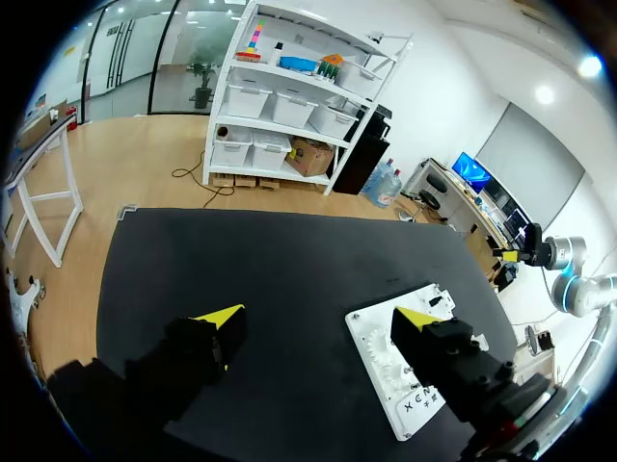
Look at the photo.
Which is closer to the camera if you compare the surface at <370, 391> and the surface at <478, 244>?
Between the surface at <370, 391> and the surface at <478, 244>, the one that comes first in depth is the surface at <370, 391>.
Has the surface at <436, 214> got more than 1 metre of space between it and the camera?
yes
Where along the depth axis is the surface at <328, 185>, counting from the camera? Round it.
The estimated depth of the surface at <328, 185> from the camera is 1.8 metres.
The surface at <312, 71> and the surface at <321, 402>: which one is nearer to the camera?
Out of the surface at <312, 71> and the surface at <321, 402>, closest to the camera is the surface at <321, 402>.
